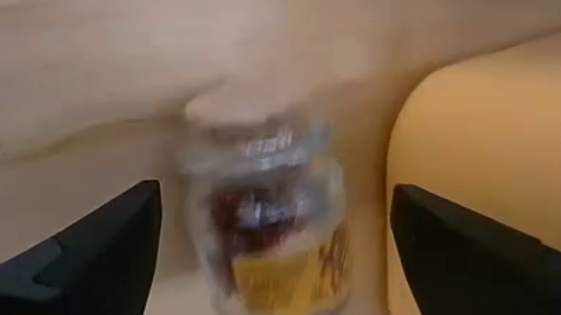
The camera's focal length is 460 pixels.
**fingertips—the cork lid at pixel x=240, y=104 distance?**
0.025 m

